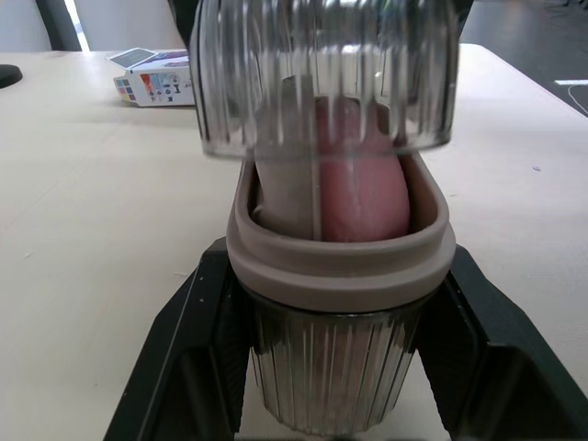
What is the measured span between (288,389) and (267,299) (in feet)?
0.10

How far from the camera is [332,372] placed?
73 millimetres

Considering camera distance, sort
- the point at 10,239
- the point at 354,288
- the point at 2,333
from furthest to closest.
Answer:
the point at 10,239 > the point at 2,333 > the point at 354,288

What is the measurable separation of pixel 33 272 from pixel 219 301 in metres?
0.16

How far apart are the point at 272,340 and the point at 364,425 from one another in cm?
3.8

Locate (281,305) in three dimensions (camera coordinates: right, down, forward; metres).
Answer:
(-0.002, 0.015, 0.063)

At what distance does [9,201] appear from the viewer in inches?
8.81

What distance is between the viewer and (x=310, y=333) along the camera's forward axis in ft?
0.21

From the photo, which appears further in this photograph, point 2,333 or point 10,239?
point 10,239

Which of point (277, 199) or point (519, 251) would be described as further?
point (519, 251)

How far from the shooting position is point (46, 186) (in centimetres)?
23.8

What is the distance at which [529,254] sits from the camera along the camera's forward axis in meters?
0.17

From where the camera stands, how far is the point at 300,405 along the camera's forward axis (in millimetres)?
85

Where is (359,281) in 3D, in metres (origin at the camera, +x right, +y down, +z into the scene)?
(0.011, 0.010, 0.058)

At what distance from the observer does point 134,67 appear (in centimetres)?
33.1

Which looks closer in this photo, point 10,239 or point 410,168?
point 410,168

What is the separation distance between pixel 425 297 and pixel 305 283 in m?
0.02

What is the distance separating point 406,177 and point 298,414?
6.3 cm

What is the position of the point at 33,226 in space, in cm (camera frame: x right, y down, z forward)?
(-15.0, 0.4, 20.4)

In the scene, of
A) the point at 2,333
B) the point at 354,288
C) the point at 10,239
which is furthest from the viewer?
the point at 10,239

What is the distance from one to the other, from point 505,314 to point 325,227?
0.112 ft

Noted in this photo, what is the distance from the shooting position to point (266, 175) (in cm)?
6.3

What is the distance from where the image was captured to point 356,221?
2.39 inches
